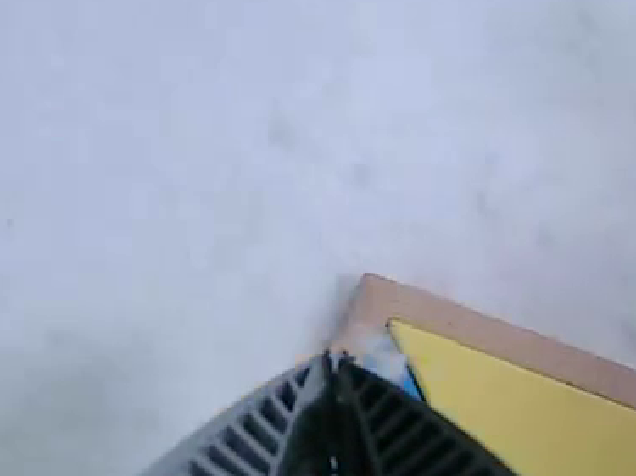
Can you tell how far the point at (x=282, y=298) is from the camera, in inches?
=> It's about 7.3 inches away.
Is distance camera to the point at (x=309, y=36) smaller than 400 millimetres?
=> yes
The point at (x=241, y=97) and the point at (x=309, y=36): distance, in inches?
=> I get 1.0 inches.
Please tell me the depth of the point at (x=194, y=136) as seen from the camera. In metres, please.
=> The point at (x=194, y=136) sits about 0.198 metres away.
